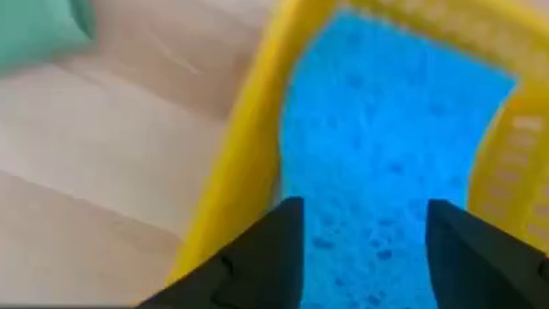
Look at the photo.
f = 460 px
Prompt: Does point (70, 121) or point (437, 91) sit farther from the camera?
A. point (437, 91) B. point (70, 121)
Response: B

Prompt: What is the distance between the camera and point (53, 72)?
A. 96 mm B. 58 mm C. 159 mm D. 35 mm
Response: C

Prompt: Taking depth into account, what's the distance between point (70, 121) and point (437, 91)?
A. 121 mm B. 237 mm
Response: A

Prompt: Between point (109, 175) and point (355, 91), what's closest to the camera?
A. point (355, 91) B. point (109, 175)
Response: A

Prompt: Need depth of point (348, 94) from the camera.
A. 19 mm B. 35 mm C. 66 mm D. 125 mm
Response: D

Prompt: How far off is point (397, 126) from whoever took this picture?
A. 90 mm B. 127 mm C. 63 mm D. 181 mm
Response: B

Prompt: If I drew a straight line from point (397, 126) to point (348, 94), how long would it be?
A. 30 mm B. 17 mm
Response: B

